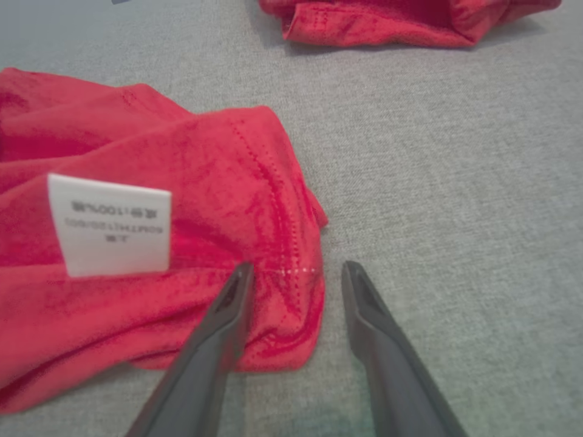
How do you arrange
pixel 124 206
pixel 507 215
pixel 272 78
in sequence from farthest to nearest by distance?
pixel 272 78, pixel 507 215, pixel 124 206

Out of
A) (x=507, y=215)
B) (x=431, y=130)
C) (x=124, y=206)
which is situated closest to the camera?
(x=124, y=206)

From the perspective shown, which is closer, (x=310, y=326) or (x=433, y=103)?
(x=310, y=326)

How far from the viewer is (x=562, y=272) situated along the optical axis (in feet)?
0.304

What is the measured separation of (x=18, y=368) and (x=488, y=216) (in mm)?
161

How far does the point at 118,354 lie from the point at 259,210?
64mm

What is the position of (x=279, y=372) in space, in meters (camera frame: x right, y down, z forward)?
(-0.004, 0.046, 0.086)

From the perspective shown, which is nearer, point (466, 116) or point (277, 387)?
point (277, 387)

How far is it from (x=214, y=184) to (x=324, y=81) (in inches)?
3.39

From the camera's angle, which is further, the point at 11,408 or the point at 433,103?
the point at 433,103

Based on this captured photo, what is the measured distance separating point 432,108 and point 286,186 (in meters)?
0.081

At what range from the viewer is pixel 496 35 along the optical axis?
167mm

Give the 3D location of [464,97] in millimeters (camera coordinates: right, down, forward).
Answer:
(78, -55, 139)

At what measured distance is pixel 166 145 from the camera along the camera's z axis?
0.341 feet

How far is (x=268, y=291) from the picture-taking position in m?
0.096

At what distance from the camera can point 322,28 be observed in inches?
6.23

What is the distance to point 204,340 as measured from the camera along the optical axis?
71mm

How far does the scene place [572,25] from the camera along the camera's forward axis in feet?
0.567

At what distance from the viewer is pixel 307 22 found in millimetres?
156

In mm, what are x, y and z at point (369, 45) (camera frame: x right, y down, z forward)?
(42, -93, 168)

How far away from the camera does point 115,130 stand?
5.09 inches

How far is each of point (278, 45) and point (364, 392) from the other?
17.7 cm

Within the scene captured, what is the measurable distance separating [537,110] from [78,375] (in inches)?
8.03
